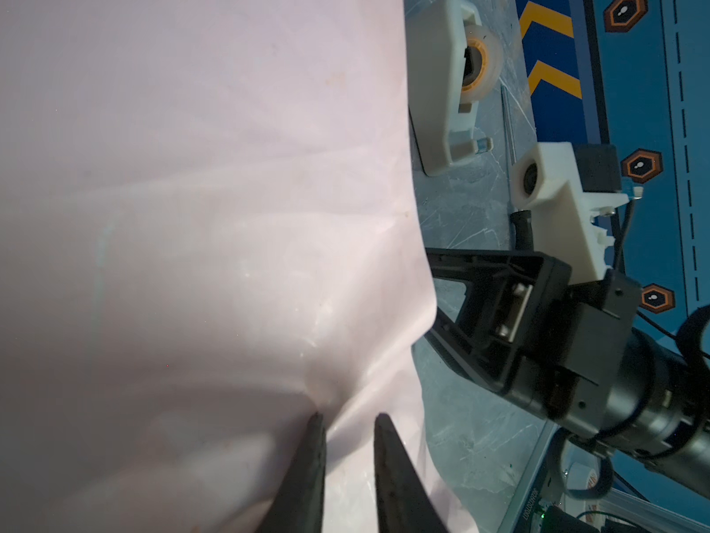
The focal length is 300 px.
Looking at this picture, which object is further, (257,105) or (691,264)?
(691,264)

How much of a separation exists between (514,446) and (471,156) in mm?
337

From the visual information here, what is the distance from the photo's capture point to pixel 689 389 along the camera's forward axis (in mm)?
149

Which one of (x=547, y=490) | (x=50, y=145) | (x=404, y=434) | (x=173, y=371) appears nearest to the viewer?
(x=50, y=145)

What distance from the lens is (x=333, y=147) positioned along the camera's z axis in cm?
7.9

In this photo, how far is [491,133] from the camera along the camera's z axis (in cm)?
36.1

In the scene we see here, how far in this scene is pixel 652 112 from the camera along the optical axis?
1.380ft

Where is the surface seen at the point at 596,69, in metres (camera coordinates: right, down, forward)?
(0.358, -0.274, 0.444)

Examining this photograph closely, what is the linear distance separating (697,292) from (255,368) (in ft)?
2.131

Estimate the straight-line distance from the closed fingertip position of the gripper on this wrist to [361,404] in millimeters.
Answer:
13

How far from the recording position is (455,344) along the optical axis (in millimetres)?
150

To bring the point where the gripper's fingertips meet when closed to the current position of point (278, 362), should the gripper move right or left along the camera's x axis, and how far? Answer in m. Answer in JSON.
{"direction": "left", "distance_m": 0.020}

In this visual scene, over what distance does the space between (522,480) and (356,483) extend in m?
0.396

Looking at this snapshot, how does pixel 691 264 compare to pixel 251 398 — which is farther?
pixel 691 264

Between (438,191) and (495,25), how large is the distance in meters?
0.261

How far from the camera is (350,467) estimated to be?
0.340 ft

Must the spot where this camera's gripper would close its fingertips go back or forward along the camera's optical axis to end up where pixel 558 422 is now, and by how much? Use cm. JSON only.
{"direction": "forward", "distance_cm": 2.6}

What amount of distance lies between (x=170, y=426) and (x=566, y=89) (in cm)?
63.0

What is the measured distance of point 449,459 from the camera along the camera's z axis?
0.282 metres

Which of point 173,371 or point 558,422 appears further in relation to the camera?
point 558,422

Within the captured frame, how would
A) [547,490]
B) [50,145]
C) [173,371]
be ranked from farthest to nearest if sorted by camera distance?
[547,490] > [173,371] > [50,145]

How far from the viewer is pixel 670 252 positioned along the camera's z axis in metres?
0.456

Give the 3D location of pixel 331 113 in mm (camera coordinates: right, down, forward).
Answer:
(-6, -37, 77)

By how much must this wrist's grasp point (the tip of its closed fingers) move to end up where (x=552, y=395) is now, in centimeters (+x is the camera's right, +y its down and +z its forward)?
(8.6, 0.2, 3.4)

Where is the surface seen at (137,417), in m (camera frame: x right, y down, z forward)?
(-0.047, 0.030, 0.064)

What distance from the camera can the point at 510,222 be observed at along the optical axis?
388mm

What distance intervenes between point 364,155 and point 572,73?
1.845 ft
